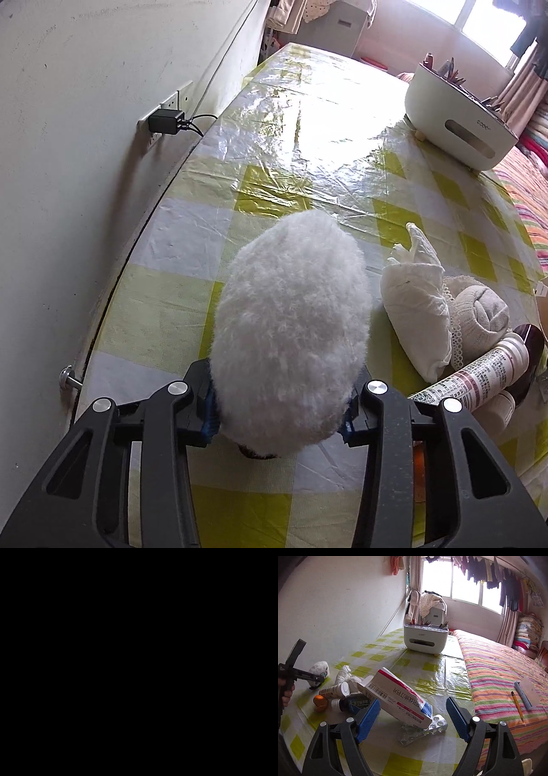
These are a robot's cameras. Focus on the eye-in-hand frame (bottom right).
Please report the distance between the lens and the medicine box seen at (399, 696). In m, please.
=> Roughly 0.172m.
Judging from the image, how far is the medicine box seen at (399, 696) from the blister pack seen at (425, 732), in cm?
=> Just about 7.9cm.
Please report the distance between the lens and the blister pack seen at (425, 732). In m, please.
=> The depth is 0.161m.
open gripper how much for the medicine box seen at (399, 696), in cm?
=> Roughly 5.8cm.
